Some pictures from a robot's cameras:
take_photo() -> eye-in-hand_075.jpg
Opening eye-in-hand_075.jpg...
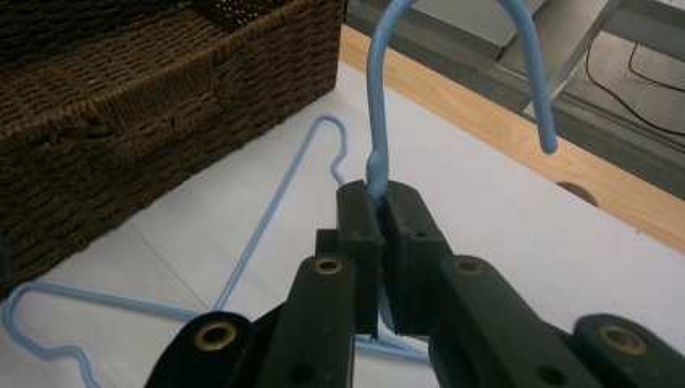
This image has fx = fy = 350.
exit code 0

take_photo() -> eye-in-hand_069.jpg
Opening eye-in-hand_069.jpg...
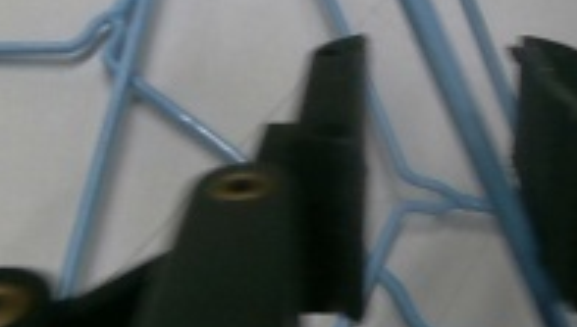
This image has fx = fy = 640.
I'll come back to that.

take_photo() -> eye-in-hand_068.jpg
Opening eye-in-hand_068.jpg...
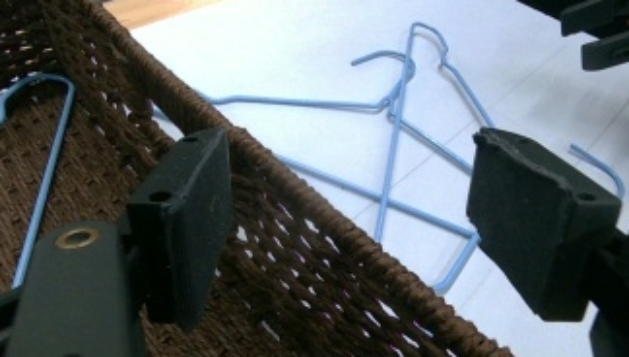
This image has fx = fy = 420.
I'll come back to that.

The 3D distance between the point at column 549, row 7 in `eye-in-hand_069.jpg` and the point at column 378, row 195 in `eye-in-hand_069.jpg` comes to 14 cm.
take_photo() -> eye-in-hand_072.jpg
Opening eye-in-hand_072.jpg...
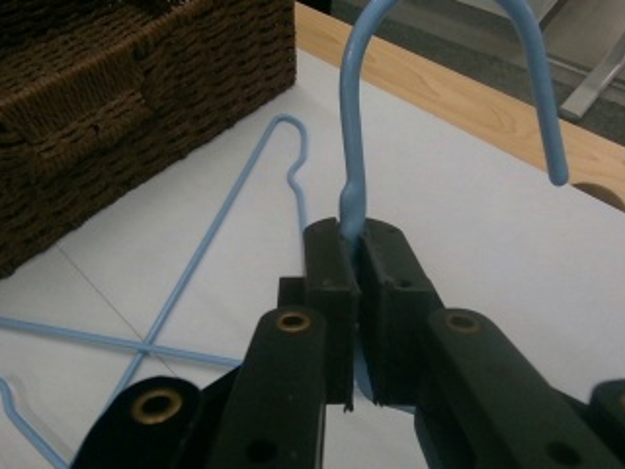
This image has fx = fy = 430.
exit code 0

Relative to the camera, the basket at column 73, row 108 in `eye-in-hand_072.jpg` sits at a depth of 25 cm.
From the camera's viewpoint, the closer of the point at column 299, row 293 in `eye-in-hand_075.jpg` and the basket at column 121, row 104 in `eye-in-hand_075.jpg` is the point at column 299, row 293 in `eye-in-hand_075.jpg`.
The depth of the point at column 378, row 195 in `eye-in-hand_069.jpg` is 23 cm.
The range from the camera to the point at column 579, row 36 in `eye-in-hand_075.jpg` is 183 cm.
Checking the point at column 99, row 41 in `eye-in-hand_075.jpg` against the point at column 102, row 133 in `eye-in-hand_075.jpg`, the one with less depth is the point at column 102, row 133 in `eye-in-hand_075.jpg`.
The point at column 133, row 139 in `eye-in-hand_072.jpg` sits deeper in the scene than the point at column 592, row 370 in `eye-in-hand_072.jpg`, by 6 cm.
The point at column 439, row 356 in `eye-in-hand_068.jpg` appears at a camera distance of 14 cm.
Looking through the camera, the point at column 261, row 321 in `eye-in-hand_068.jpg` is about 24 cm away.
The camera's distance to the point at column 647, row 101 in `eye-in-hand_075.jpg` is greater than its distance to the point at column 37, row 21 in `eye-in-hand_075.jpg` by 119 cm.
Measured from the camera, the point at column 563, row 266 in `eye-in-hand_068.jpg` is 8 cm away.
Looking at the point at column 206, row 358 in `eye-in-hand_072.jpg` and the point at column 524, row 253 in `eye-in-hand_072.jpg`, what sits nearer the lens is the point at column 206, row 358 in `eye-in-hand_072.jpg`.
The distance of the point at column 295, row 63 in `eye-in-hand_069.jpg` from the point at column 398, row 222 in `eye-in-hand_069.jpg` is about 8 cm.
